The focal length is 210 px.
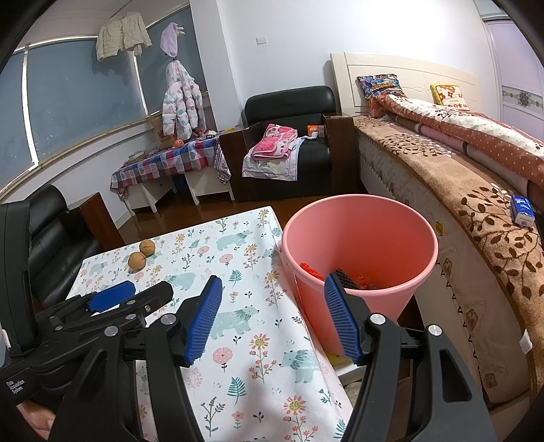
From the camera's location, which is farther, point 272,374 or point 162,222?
point 162,222

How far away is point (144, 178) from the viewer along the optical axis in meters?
1.63

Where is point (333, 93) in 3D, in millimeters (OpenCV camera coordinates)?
(541, -1175, 1555)

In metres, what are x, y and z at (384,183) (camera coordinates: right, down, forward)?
(0.516, -0.192, 0.861)

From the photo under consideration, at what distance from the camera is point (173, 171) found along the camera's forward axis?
5.085 feet

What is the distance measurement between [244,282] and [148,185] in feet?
6.40

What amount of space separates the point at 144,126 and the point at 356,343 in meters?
2.83

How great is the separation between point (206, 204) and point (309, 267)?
1538 millimetres

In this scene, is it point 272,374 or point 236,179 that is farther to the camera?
point 236,179

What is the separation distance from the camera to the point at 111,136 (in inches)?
60.81

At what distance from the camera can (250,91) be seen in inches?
68.70

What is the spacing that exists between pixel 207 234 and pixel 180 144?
55.63 inches

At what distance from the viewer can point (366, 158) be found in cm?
111.6

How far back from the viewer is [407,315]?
0.58m

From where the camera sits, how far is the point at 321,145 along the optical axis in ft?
4.30

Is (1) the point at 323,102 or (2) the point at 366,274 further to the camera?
(1) the point at 323,102

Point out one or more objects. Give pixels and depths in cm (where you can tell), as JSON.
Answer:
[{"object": "small blue box", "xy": [522, 211]}, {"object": "dark chair", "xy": [51, 238]}, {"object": "brown blanket", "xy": [476, 190]}, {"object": "pink bin", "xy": [360, 251], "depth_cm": 38.6}]

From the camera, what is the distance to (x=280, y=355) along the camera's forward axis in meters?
0.18
